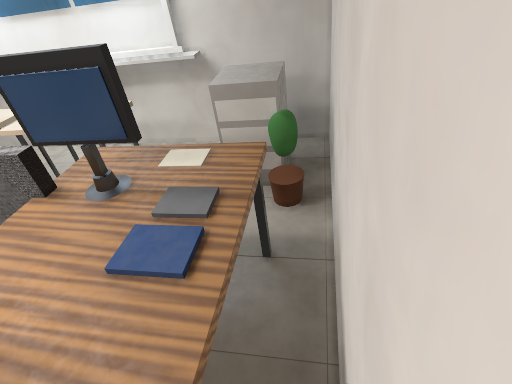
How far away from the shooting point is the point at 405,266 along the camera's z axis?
0.960ft

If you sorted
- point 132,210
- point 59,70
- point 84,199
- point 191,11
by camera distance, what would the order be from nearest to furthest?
point 59,70
point 132,210
point 84,199
point 191,11

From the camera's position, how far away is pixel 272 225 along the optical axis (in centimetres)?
213.7

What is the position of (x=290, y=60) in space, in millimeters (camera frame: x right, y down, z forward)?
(305, -1162, 2704)

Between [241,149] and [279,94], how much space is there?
78.4cm

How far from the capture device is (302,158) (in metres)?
2.809

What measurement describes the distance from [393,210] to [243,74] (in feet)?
6.784

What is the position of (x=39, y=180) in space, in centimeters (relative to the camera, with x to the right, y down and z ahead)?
(-94.4, -5.0, 133.4)

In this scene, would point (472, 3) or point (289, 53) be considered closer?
point (472, 3)

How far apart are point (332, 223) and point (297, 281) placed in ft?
1.748

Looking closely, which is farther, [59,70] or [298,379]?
[298,379]

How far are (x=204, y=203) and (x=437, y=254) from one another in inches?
38.88

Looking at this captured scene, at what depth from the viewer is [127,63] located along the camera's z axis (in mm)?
2775

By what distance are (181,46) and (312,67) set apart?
117.4 centimetres

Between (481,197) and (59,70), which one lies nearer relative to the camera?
(481,197)

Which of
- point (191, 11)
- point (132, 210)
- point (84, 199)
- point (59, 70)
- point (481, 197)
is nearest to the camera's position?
point (481, 197)

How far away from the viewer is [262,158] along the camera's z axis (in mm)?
1442

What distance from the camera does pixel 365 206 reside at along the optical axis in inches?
21.95

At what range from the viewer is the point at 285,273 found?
5.882ft

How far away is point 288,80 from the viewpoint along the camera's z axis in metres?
2.811

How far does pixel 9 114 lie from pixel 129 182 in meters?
2.033

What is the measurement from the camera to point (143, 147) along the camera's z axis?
5.442 feet

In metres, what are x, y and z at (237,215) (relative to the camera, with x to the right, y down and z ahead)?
(-0.067, 0.085, 1.101)
